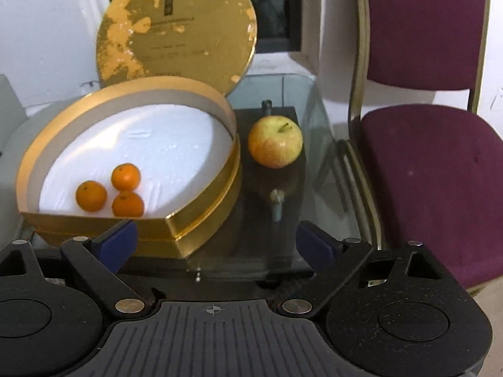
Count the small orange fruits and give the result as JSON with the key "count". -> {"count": 3}
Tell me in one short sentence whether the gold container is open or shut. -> The gold container is open.
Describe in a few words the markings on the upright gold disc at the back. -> Irregular, worn-looking orange-yellow patches
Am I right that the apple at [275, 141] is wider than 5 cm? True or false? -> True
